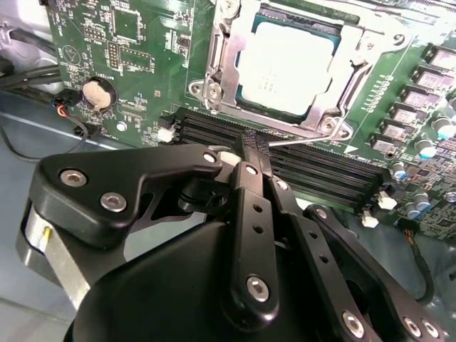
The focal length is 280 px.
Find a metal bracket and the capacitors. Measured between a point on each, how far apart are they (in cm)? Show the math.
Metal bracket: at (335, 121), depth ≈ 16.1 cm
Capacitors: at (428, 146), depth ≈ 15.5 cm
Difference in the image plane ≈ 5.2 cm
Depth difference = 16.1 - 15.5 = 0.6 cm
Total distance = √(difference in the image plane² + depth difference²) = √(5.2² + 0.6²) = 5.2 cm
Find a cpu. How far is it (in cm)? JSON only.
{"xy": [288, 67], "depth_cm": 14.5}
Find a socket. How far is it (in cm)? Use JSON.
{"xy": [214, 78], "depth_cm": 16.1}
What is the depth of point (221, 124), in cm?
18.4
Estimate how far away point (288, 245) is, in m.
0.093
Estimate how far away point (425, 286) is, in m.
0.175
